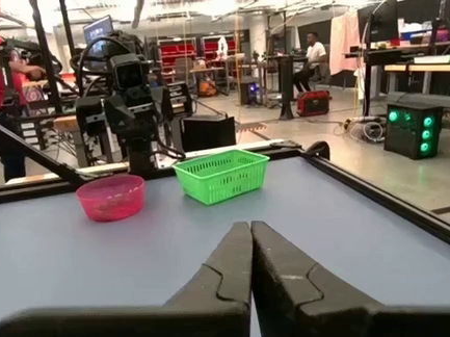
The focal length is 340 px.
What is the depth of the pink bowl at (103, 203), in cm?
54.4
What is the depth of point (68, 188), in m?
0.72
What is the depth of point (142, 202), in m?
0.59
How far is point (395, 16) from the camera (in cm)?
348.2
